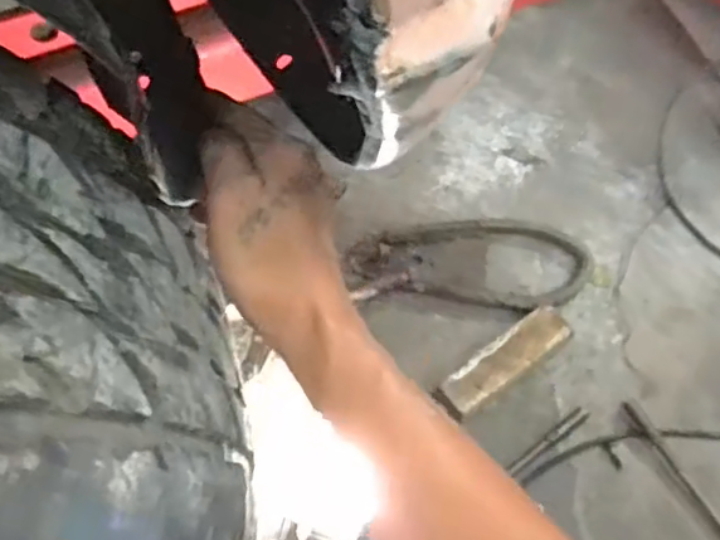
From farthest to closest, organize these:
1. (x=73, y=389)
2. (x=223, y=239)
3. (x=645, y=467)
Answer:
(x=645, y=467) → (x=223, y=239) → (x=73, y=389)

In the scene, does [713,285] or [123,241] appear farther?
[713,285]

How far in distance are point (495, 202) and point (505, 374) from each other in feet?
0.732

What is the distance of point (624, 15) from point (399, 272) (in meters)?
0.498

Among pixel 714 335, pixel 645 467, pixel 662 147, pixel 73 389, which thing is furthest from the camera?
pixel 662 147

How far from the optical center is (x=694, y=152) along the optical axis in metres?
0.903

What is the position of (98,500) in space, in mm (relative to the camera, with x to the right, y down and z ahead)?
(-87, 77, 251)

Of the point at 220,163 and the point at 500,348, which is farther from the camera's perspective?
the point at 500,348

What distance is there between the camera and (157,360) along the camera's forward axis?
0.995ft

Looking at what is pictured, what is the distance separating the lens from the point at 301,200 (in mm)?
356

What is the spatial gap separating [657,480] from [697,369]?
0.130m

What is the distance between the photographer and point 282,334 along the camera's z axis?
0.339 meters

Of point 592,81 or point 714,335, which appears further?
point 592,81

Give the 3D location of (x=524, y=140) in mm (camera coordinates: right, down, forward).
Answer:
(195, -154, 900)

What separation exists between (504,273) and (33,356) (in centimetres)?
62.2

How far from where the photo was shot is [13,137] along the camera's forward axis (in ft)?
0.906

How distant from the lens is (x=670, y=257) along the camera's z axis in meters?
0.819

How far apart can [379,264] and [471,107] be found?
226 millimetres

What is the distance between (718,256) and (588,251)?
0.495 ft

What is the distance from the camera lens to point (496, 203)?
86.7 centimetres

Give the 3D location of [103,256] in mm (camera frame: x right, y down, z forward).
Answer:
(-101, -5, 297)

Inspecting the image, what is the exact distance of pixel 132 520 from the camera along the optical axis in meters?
0.266

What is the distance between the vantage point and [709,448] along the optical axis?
0.746 metres
